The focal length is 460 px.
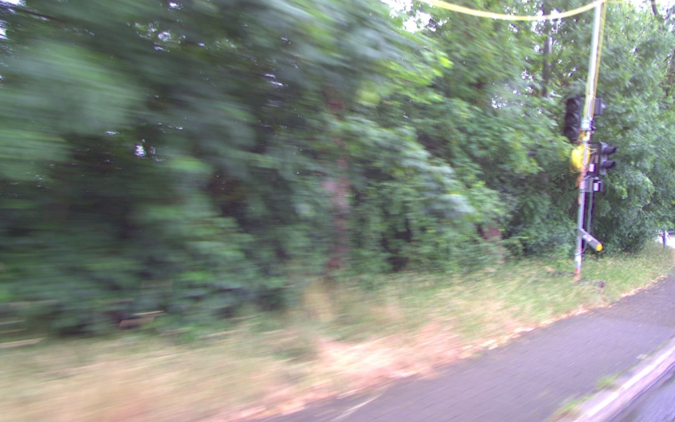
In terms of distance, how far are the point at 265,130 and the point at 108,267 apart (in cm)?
281

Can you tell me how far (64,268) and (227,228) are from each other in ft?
4.90

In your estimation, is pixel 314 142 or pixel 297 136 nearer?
pixel 297 136

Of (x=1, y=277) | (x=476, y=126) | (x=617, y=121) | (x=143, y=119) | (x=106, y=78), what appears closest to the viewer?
(x=106, y=78)

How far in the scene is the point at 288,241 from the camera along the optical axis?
5548mm

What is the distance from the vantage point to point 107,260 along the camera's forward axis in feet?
13.4

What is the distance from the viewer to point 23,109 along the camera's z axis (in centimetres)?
254

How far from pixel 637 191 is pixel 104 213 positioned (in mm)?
15467

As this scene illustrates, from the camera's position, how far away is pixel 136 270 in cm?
454

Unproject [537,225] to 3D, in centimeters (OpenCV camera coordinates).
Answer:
(491, 37, 1173)

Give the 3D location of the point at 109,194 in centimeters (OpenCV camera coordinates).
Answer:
(-218, -15, 435)

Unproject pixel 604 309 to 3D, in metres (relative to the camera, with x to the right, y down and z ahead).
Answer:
(4.57, 1.63, 8.17)

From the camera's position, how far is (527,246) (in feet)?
38.6

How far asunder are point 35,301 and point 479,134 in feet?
22.9

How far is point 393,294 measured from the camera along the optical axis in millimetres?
6401

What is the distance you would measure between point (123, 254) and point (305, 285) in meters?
2.45

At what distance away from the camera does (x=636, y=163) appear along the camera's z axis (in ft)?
39.9

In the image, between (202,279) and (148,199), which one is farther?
(202,279)

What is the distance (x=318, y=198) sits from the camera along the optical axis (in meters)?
6.48

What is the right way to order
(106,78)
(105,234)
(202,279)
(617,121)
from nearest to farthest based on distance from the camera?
(106,78)
(202,279)
(105,234)
(617,121)

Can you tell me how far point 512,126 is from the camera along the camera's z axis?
877 cm

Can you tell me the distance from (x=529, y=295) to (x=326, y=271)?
10.8 ft

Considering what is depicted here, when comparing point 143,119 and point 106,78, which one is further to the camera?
point 143,119
